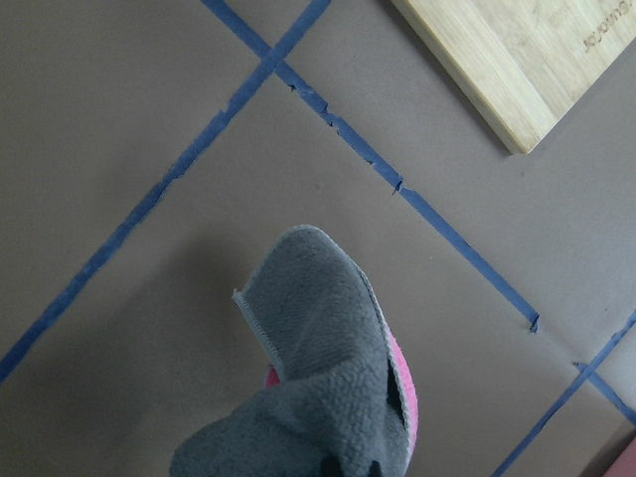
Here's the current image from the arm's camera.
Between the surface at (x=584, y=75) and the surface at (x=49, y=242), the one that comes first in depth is the surface at (x=49, y=242).
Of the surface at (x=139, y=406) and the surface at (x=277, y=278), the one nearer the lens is the surface at (x=277, y=278).
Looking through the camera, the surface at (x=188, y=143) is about 11.9 inches away.
